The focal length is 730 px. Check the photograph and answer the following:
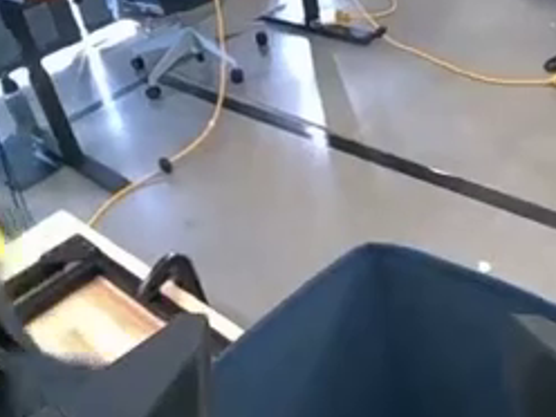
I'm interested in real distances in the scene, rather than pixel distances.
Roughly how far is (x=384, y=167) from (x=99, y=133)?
1311 mm

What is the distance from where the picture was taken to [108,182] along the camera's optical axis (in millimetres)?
2822

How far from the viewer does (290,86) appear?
10.434 feet

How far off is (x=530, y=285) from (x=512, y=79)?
1.189 metres

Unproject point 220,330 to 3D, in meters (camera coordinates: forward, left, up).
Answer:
(0.773, 0.059, -0.129)

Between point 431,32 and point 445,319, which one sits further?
point 431,32

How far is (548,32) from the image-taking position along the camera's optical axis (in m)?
3.125

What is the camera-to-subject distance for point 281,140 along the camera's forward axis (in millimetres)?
2837

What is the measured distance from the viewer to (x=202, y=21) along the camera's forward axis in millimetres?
3741

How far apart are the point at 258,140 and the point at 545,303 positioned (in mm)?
2515

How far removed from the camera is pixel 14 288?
928mm

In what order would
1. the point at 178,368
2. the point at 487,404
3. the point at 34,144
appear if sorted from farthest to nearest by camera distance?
the point at 34,144 > the point at 487,404 > the point at 178,368

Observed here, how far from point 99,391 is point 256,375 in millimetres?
346

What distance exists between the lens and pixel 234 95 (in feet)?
10.628

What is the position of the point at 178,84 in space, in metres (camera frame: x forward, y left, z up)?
(3.435, 0.460, 0.580)

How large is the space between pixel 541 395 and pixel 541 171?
2416 mm

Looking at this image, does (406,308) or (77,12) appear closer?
(406,308)

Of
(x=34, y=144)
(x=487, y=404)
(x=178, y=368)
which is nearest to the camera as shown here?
(x=178, y=368)

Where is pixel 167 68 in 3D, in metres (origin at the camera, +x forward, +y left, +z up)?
(3.426, 0.511, 0.652)

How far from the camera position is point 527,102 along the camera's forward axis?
271.2cm

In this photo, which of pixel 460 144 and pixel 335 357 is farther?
pixel 460 144

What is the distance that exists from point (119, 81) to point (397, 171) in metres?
1.669

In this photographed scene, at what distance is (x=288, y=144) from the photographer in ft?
9.219
